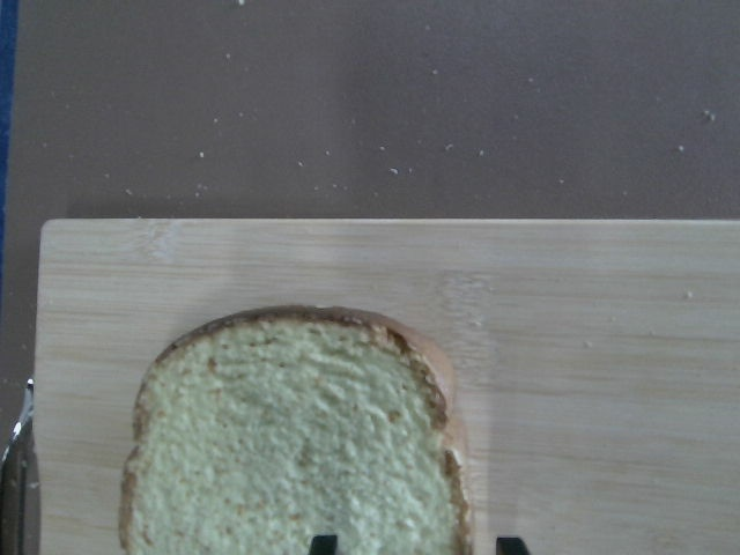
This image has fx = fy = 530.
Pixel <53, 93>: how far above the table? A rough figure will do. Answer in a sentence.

Its height is 0cm.

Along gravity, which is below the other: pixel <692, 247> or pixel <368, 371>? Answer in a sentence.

It's pixel <692, 247>.

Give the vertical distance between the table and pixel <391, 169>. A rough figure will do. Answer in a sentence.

It's 0cm up.

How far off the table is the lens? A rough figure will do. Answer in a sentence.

The camera is at 19cm.

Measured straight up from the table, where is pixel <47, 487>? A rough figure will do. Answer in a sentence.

Its height is 2cm.

